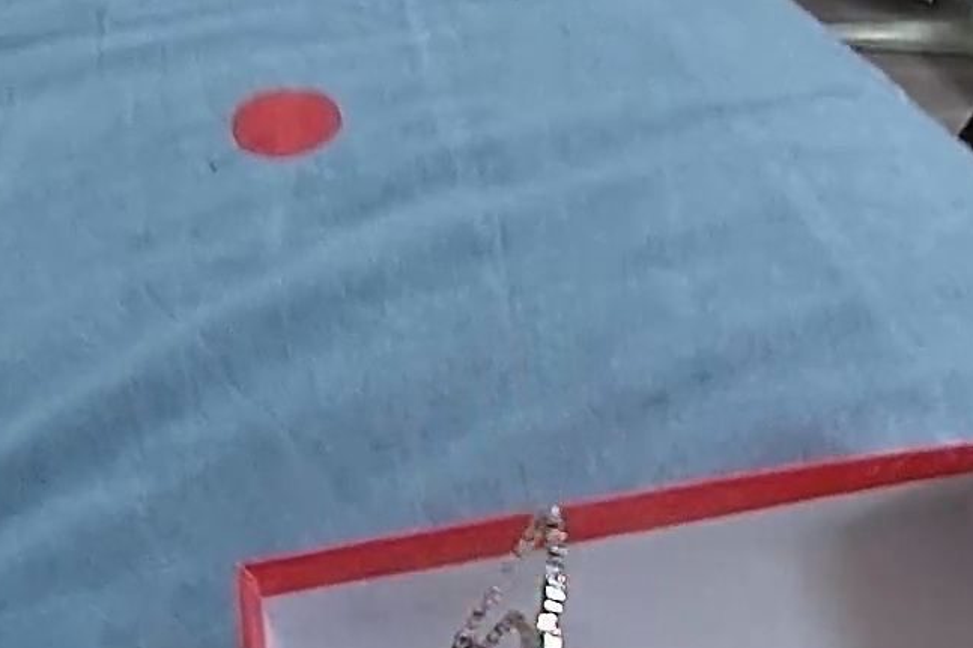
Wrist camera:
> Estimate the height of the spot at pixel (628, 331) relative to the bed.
0 mm
